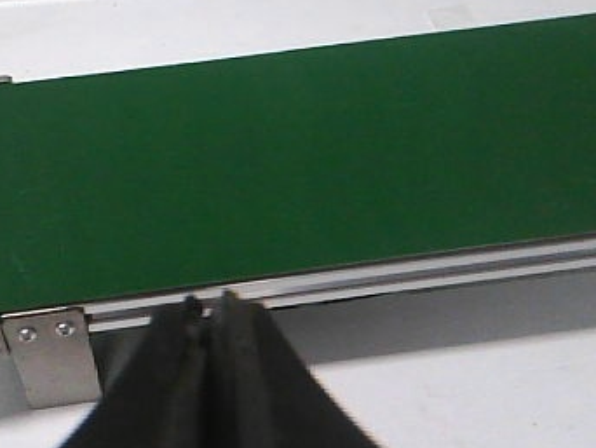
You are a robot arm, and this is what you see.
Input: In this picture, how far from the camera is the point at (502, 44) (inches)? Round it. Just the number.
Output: 18
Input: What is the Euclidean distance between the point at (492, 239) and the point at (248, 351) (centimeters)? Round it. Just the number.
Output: 29
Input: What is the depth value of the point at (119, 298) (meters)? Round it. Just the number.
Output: 0.35
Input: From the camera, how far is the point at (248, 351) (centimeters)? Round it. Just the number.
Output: 10
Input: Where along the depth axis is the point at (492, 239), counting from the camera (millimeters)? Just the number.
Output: 373
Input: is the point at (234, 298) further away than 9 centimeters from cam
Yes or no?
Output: yes
